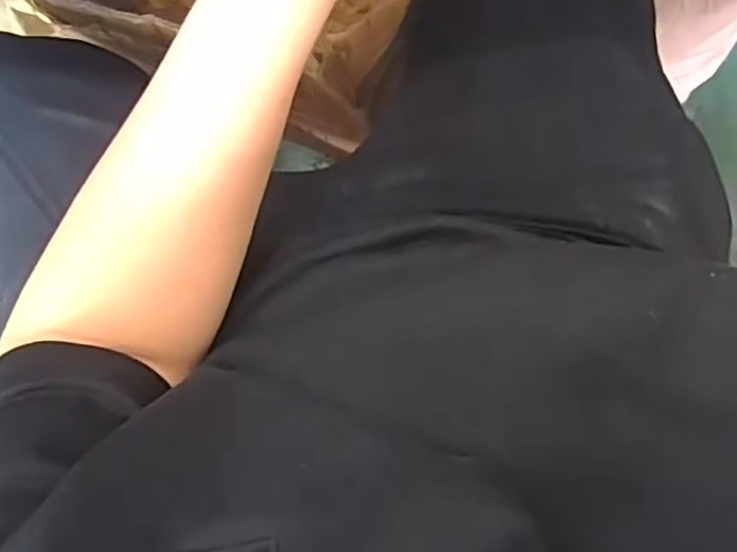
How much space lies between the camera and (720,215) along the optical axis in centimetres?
50.8

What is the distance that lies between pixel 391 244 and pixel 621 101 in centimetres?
22.6

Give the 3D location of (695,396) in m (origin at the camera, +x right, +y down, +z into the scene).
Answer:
(0.123, 0.045, 0.277)

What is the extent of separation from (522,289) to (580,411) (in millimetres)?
74

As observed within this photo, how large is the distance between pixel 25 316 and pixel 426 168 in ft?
0.995

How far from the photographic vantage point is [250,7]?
31.2 cm

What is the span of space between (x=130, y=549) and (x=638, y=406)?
0.197 metres

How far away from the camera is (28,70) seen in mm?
484

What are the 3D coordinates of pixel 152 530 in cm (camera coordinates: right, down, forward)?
(-7.5, 8.6, 23.1)

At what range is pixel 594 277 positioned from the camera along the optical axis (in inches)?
13.11

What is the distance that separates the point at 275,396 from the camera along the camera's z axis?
29.2 cm

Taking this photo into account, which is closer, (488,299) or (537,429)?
(537,429)

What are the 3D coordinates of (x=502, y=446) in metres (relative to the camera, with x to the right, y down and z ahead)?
(0.049, 0.064, 0.273)

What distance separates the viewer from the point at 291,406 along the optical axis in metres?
0.286

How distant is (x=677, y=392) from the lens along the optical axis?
11.07 inches

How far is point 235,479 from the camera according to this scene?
25.2 centimetres

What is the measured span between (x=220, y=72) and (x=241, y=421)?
16.5 cm

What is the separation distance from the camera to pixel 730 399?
0.272 m
